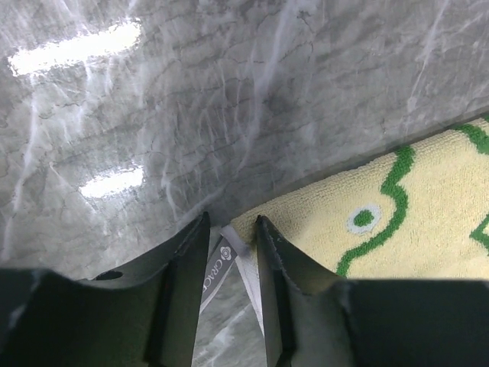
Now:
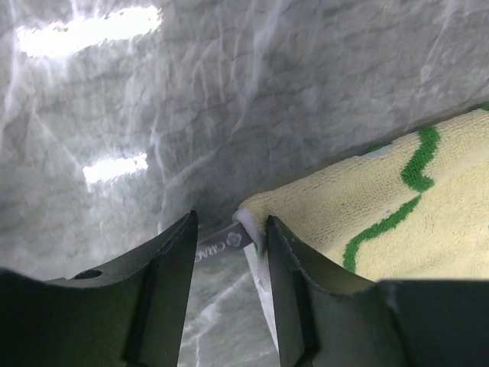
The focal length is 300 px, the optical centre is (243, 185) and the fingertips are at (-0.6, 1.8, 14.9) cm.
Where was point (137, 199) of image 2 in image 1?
[151, 237]
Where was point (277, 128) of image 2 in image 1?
[280, 163]
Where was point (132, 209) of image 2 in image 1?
[146, 246]
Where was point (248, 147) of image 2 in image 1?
[253, 182]
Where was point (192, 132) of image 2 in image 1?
[201, 173]
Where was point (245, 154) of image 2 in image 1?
[251, 188]
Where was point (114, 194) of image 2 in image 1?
[129, 234]
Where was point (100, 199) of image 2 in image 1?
[115, 240]
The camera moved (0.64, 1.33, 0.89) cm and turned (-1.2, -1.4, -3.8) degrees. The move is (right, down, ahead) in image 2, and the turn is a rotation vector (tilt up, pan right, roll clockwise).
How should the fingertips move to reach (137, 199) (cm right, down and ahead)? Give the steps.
Match in image 1: (151, 237)
Lens distortion: small
Corrected for the turn = (151, 237) rotated by (1.2, 1.4, 3.8) degrees = (156, 224)
Shift in y = 224 - 199 = 25 px
Pixels from centre = 224 - 185 = 39 px
Depth = (focal length * move down - pixels from centre * move ahead) / shift = (300 * 1.33 - 39 * 0.89) / 25 = (399 - 34.71) / 25 = 364.29 / 25 = 14.6 cm
Right of the camera = (x - centre x) * depth / focal length = (137 - 243) * 14.6 / 300 = -5.2 cm
Down from the camera = (y - centre y) * depth / focal length = (199 - 185) * 14.6 / 300 = 0.7 cm
Offset = (right, down, depth) - fingertips = (-5.2, 0.7, 14.6) - (-0.6, 1.8, 14.9) = (-4.6, -1.1, -0.3) cm
Is that point where the fingertips would close? maybe
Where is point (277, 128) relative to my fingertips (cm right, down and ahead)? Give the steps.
Match in image 1: (280, 163)
Lens distortion: small
Corrected for the turn = (280, 163) rotated by (1.2, 1.4, 3.8) degrees = (289, 159)
Shift in y = 159 - 128 = 31 px
Pixels from centre = 159 - 185 = -26 px
Depth = (focal length * move down - pixels from centre * move ahead) / shift = (300 * 1.33 - (-26) * 0.89) / 31 = (399 - (-23.14)) / 31 = 422.14 / 31 = 13.6 cm
Right of the camera = (x - centre x) * depth / focal length = (277 - 243) * 13.6 / 300 = 1.5 cm
Down from the camera = (y - centre y) * depth / focal length = (128 - 185) * 13.6 / 300 = -2.6 cm
Offset = (right, down, depth) - fingertips = (1.5, -2.6, 13.6) - (-0.6, 1.8, 14.9) = (2.1, -4.4, -1.3) cm
Is that point where the fingertips would close? no
